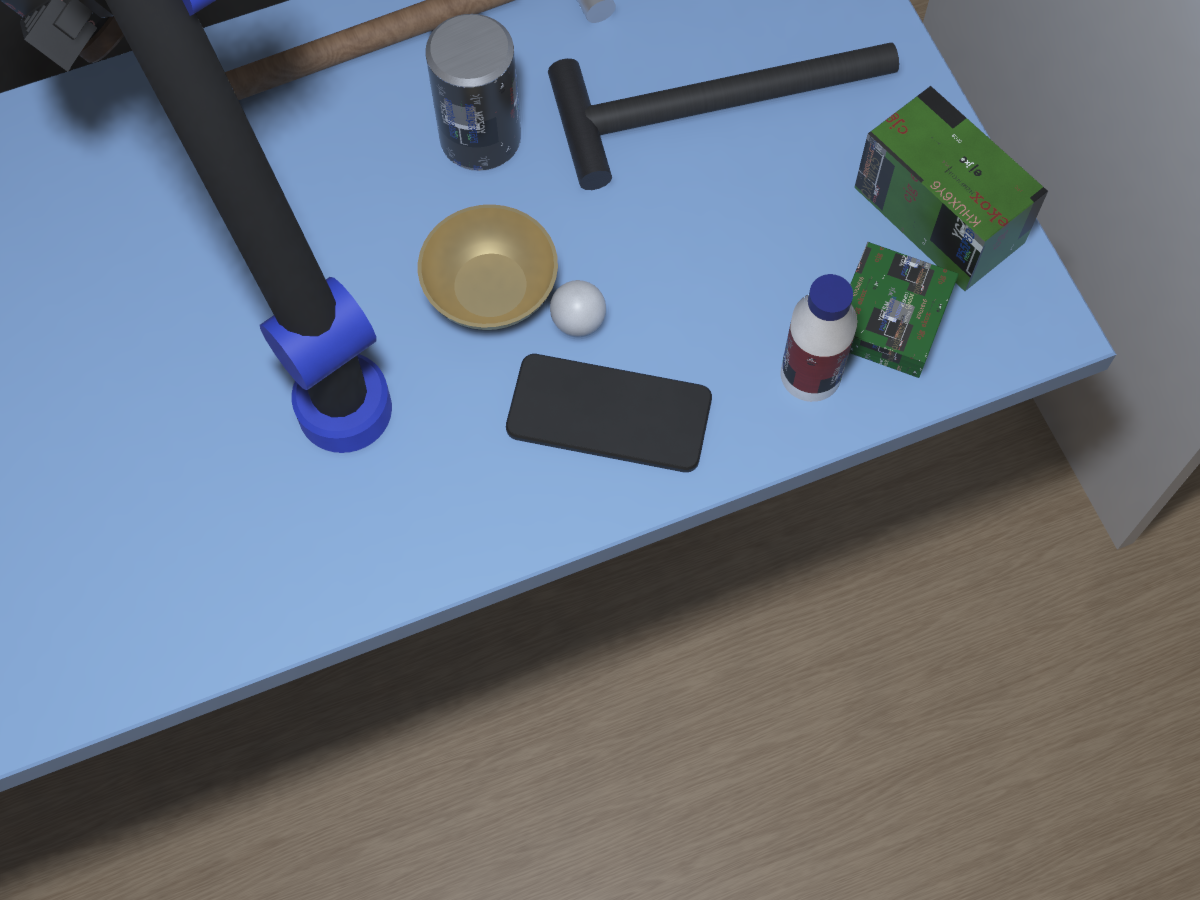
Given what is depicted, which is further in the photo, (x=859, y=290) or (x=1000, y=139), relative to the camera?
(x=1000, y=139)

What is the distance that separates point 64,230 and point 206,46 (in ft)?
1.42

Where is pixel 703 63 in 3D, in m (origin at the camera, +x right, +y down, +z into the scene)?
(0.086, -0.320, 1.395)

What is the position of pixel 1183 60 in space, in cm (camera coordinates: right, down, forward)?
(48.5, -32.3, 140.0)

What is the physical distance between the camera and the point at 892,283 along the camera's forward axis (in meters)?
1.28

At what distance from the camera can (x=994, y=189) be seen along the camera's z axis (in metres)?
1.25

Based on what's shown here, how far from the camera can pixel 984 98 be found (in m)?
1.78

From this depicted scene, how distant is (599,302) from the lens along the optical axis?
1.27 metres

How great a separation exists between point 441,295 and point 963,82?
2.580 feet

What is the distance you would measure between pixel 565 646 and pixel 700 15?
0.72 m

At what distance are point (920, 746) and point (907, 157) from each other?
29.59 inches

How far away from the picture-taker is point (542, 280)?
1297mm

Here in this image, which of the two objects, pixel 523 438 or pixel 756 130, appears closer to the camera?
pixel 523 438

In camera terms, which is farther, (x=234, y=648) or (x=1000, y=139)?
(x=1000, y=139)

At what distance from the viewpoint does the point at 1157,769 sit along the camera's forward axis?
1.77 metres

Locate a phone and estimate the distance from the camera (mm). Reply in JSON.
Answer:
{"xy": [609, 412], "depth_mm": 1261}

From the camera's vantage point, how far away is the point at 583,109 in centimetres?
134.7

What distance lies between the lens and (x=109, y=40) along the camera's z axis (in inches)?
45.39
